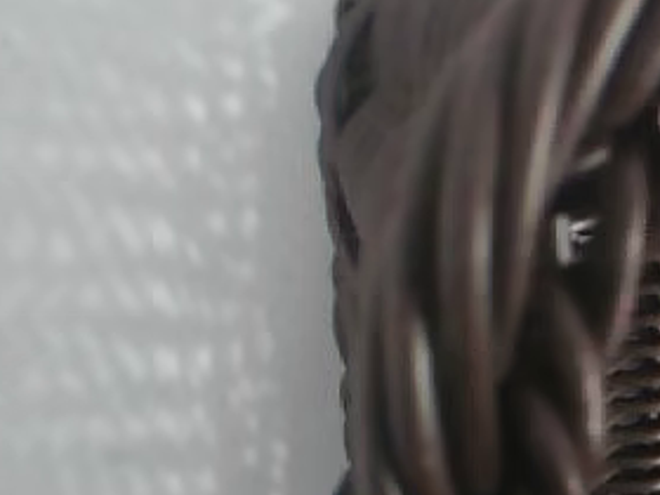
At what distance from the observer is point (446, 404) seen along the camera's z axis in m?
0.073

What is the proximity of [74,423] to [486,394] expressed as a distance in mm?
122

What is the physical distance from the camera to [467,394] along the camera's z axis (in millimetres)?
73

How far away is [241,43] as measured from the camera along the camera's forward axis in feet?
0.558

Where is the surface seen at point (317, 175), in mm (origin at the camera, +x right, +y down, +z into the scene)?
(-2, -10, 178)

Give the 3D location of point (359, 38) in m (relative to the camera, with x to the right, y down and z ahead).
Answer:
(0.004, -0.028, 0.166)

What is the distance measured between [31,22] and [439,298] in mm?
107

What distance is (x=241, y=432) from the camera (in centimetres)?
19.2

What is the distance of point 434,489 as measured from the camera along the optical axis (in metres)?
0.075

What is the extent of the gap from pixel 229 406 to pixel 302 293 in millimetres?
21

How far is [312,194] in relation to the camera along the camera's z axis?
0.180 metres

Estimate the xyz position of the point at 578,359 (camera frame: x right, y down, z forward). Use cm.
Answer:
(1.5, 0.7, 7.3)

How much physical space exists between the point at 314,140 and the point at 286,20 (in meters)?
0.018

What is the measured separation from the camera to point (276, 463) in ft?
0.641

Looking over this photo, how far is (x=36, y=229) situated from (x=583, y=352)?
0.115 m

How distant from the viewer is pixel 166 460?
19.0 centimetres

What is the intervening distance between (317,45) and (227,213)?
27 millimetres

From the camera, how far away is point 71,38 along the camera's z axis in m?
0.166
